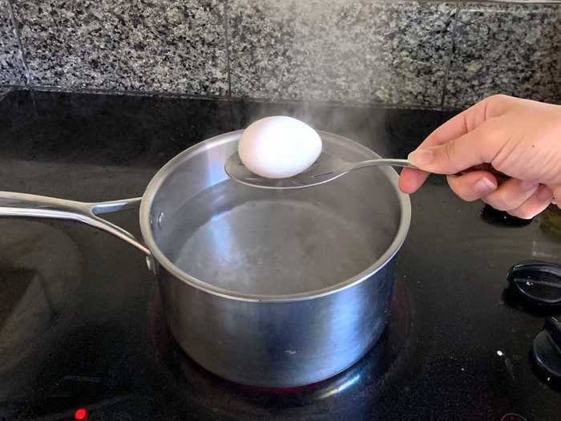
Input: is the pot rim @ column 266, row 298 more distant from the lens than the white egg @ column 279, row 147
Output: No.
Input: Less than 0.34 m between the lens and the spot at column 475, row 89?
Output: No.
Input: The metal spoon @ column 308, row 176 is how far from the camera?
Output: 65.6 cm.
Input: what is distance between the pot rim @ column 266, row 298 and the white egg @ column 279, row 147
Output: 14.3 cm.
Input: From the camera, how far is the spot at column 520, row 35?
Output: 75.9 cm.
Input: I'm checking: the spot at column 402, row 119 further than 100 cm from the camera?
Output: No.
